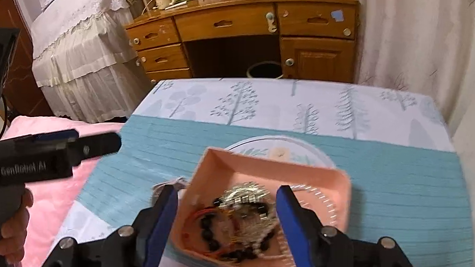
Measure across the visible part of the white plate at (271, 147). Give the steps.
True size ≈ 13.4 cm
Edges: (239, 141), (327, 155)
Size in pixels = √((327 − 239)² + (155 − 141)²) = 89 px
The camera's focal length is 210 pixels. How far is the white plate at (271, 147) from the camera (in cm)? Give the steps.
Distance = focal length × true size ÷ size in pixels = 210 × 13.4 ÷ 89 = 31.6 cm
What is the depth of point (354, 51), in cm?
75.5
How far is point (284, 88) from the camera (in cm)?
39.7
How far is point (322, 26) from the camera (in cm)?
73.1
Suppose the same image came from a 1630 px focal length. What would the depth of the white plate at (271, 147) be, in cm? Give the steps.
Distance = focal length × true size ÷ size in pixels = 1630 × 13.4 ÷ 89 = 245.4 cm
